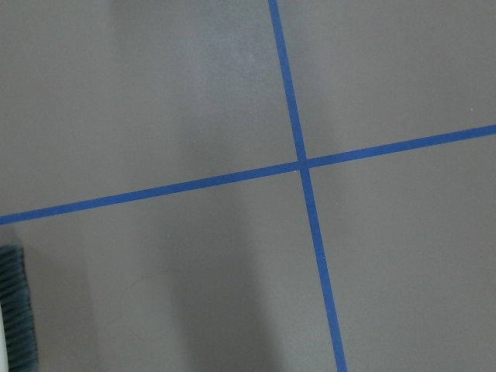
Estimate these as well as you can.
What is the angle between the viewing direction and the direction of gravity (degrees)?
7 deg
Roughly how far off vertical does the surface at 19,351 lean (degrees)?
78 deg
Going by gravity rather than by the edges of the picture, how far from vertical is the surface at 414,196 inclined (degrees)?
90 deg
